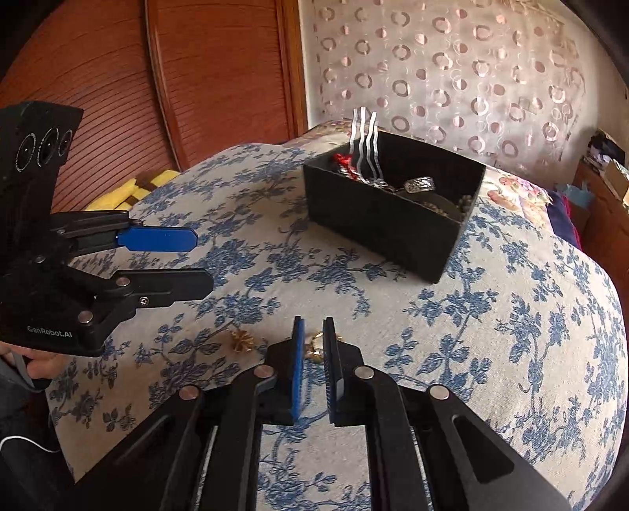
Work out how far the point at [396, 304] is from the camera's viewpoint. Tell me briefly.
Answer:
Estimated at 6.0 inches.
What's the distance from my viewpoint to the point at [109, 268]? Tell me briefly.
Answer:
That's 7.9 inches.
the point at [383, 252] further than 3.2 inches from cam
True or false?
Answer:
True
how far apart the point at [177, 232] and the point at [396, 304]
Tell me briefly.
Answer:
Looks like 6.1 inches.
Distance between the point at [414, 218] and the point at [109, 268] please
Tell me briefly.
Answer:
It comes to 11.8 inches.
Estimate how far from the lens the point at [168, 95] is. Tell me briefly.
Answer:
Maybe 22.5 inches.
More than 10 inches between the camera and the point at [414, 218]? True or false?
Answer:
False
